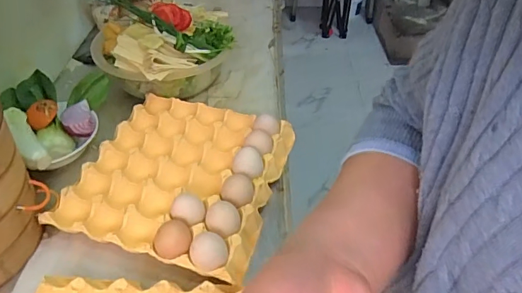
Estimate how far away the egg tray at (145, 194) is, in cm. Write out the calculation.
Edge pixels: (39, 216), (244, 280)
Real size: about 31.7 cm
Size in the image = sqrt((244 - 39)^2 + (280 - 216)^2) = 215 px
Focal length: about 440 px
Depth = focal length * real size / size in the image = 440 * 31.7 / 215 = 64.9 cm
